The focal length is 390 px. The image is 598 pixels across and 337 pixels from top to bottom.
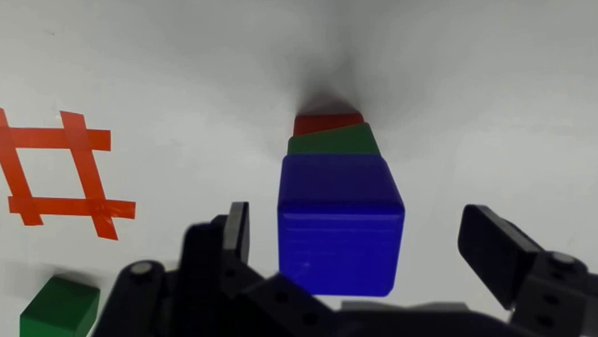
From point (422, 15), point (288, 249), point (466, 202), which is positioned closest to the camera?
point (288, 249)

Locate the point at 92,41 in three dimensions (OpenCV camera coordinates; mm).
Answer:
(-146, -90, 266)

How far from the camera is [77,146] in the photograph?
0.306 meters

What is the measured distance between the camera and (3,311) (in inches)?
15.83

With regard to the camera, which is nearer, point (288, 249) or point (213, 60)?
point (288, 249)

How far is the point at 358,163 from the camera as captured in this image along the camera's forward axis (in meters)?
0.179

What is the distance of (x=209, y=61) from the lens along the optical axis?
0.273 m

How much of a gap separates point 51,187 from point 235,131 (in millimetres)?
173

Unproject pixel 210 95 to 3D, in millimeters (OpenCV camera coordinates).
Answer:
(-66, -54, 284)

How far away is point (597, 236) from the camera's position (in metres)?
0.342

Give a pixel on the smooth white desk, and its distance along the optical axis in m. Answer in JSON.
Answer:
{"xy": [176, 66], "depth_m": 0.275}

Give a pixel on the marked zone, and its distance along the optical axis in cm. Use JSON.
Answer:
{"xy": [89, 169], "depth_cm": 31.6}

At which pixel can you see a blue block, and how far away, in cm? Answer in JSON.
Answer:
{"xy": [340, 223], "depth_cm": 15.3}

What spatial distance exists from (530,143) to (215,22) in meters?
0.247

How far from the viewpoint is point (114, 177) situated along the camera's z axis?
31.9cm

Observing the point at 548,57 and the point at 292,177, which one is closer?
the point at 292,177

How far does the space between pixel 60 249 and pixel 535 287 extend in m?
0.389

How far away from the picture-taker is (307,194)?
158 millimetres

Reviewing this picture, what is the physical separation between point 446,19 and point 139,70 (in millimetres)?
215

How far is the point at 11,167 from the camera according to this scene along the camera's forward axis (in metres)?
0.316
